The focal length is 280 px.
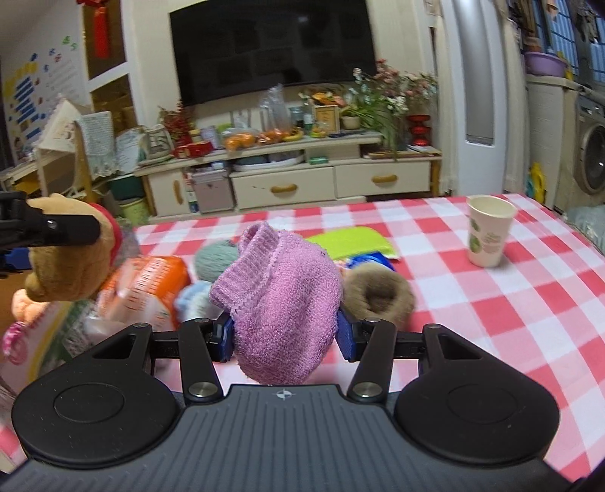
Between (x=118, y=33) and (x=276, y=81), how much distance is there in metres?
1.196

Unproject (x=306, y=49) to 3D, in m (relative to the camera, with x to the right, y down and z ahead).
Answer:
(0.102, -0.981, 1.221)

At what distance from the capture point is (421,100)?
123.5 cm

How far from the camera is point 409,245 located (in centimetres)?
35.0

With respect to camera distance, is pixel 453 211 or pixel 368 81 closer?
pixel 453 211

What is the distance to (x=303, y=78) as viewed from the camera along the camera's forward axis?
1.299 metres

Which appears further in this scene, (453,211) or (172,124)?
(172,124)

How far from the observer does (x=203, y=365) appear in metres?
0.068

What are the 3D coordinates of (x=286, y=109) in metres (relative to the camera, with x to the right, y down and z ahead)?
(-0.001, -0.614, 1.239)

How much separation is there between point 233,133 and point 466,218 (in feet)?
3.826

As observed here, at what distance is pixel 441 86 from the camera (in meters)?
1.063

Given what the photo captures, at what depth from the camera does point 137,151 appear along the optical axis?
151.9 cm

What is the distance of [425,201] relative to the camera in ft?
1.521

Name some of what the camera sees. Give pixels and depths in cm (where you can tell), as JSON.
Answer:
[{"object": "orange tissue pack", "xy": [148, 291]}, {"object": "bear", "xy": [68, 257]}, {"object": "grey-green knit ball", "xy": [214, 259]}, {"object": "paper cup", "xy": [488, 231], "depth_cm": 24.8}, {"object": "checked tablecloth", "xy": [492, 303], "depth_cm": 22.6}, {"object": "brown fuzzy ring", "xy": [378, 295]}]

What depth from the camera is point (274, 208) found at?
1.372 m

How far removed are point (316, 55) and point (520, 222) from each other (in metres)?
1.297

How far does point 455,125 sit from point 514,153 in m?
0.325
